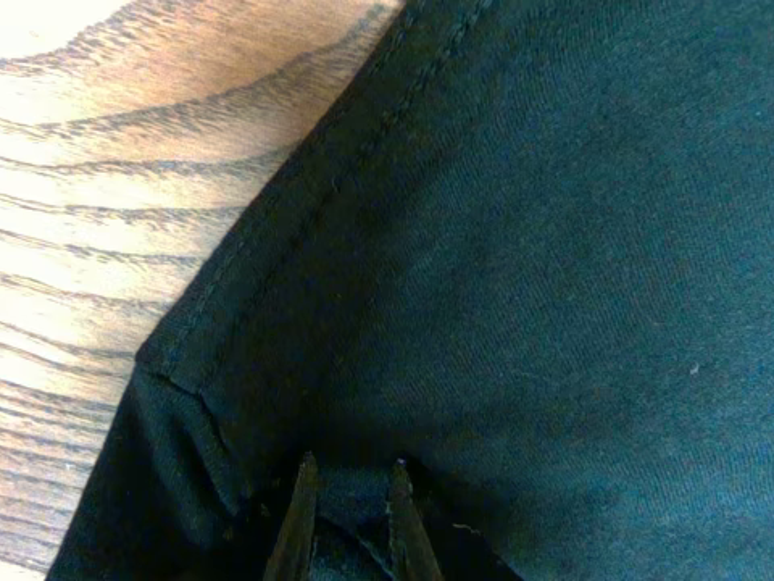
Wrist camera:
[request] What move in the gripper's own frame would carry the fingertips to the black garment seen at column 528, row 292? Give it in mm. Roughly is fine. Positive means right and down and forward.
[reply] [+30, -33, +10]
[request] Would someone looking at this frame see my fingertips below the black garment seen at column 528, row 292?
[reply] yes
